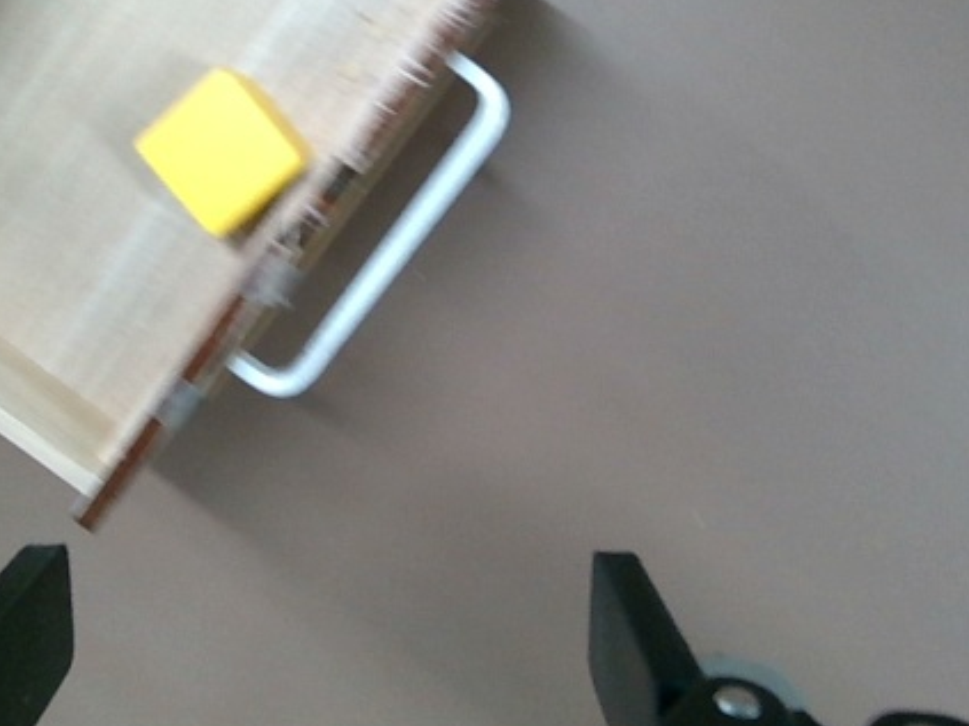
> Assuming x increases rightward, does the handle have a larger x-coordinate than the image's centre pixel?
No
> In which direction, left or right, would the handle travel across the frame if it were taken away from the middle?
Left
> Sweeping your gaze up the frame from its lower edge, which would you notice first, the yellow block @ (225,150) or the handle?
The handle
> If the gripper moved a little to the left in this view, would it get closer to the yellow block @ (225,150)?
Yes
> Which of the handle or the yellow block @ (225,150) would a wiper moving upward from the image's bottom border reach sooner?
The handle
